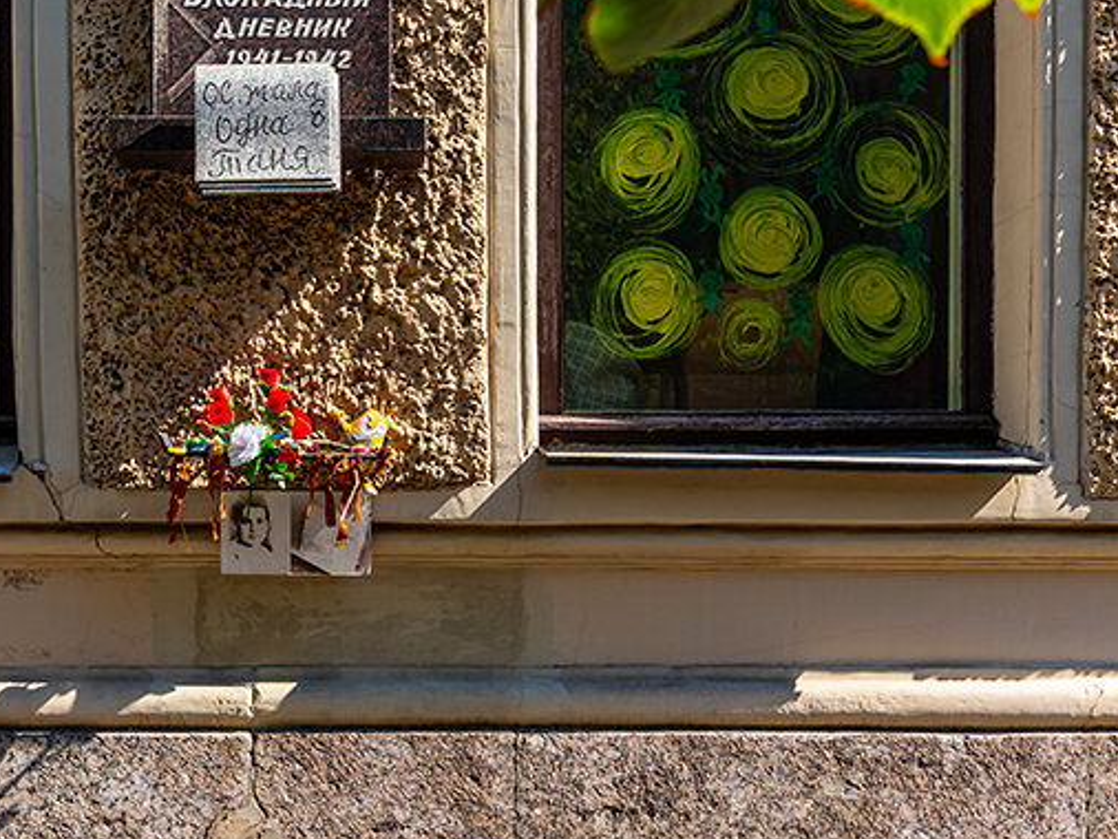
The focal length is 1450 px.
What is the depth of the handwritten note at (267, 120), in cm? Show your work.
Endpoints: (194, 128), (340, 128)
True size ≈ 32.6 cm
Apparent size = 340 - 194 = 146 px
Distance from the camera = focal length * true size / apparent size = 1450 * 32.6 / 146 = 323.8 cm
